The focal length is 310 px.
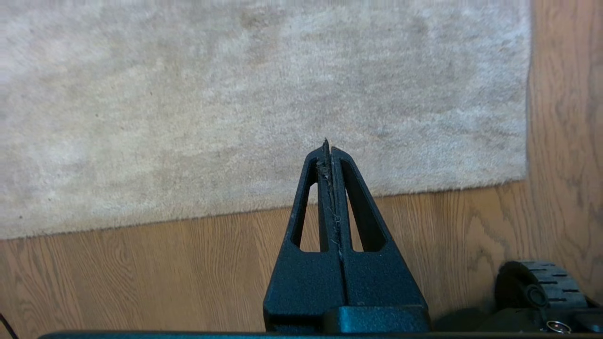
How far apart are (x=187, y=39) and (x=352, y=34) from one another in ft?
0.900

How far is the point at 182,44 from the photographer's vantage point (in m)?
0.516

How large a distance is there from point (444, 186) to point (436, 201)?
37mm

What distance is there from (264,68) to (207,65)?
97 millimetres

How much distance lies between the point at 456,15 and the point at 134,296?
767 mm

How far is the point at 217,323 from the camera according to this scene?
1.949 ft

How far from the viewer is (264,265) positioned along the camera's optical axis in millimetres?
569

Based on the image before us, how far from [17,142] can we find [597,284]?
1085mm

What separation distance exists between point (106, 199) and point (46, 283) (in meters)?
0.232

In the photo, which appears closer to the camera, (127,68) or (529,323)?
(529,323)

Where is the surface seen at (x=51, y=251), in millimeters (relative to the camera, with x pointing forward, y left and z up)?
(601, 495, -156)

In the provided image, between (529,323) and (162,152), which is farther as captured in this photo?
(162,152)

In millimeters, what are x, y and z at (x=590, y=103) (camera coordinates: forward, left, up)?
(492, -470, 112)

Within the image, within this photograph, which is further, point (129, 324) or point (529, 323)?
point (129, 324)

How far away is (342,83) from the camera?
1.663 ft

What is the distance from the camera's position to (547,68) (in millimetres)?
489

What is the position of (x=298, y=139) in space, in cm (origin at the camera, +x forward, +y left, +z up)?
(52.6, 0.5, 5.7)

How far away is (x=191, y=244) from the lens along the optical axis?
575 millimetres

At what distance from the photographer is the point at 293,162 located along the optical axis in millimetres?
532

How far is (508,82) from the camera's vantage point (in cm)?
47.7

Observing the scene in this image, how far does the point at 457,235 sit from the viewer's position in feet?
1.774
